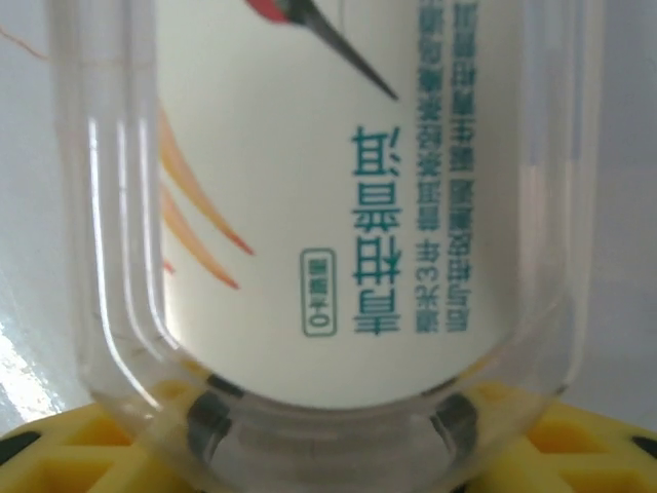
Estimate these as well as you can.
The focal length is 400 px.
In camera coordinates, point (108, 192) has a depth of 88 millimeters.
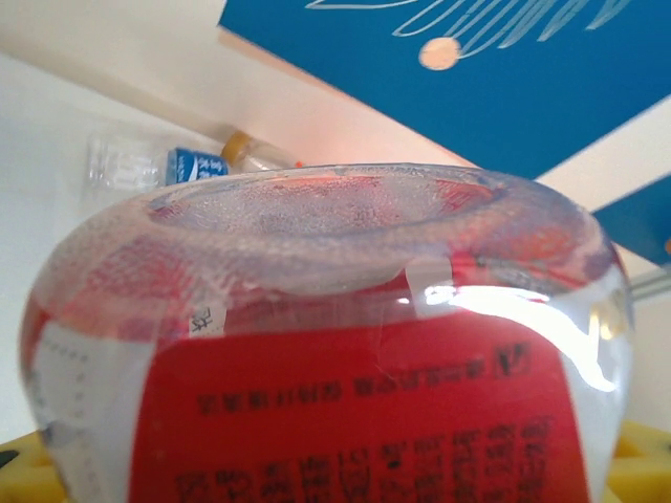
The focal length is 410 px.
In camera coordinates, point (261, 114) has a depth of 459 millimeters.
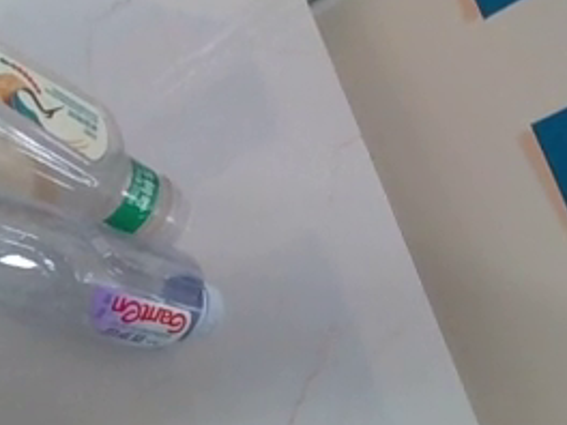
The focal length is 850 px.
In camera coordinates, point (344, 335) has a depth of 620 millimeters.
